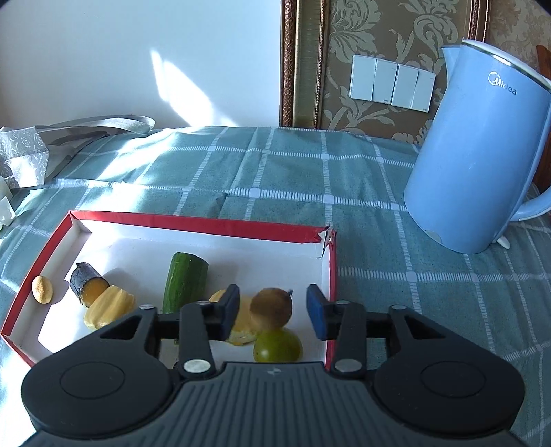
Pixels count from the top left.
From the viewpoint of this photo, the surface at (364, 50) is 36.2 cm away.
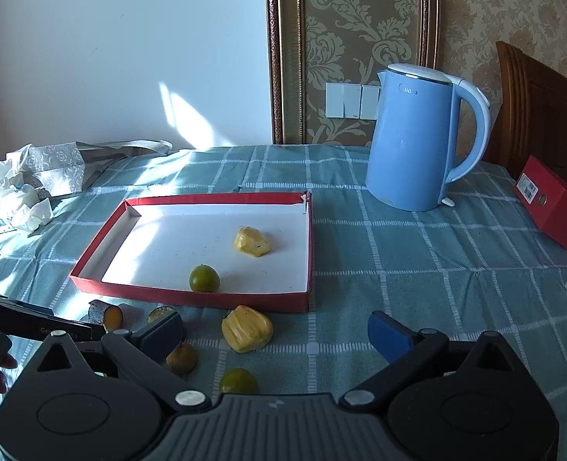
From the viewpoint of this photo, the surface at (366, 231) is 41.4 cm away.
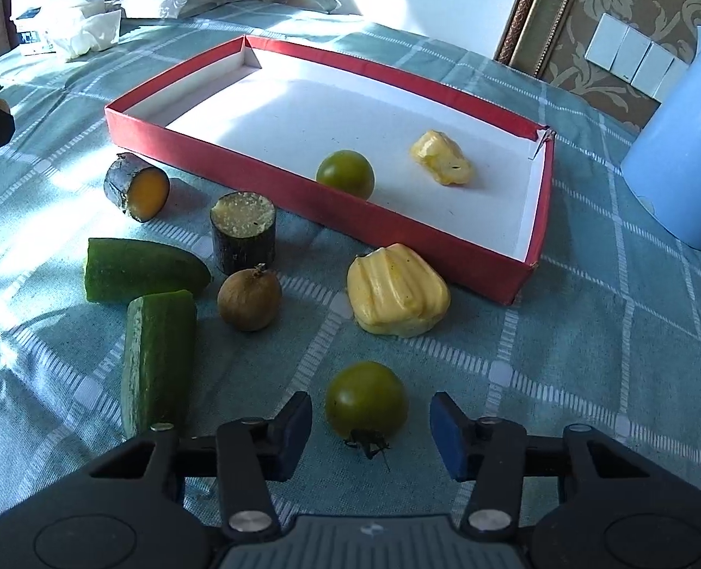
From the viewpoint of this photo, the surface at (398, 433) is 17.5 cm away.
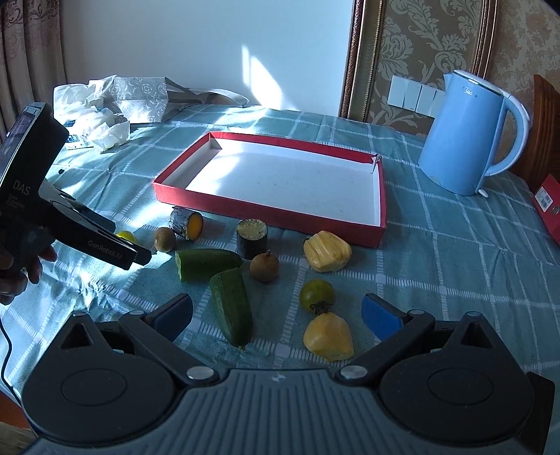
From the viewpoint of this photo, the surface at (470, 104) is 32.4 cm away.
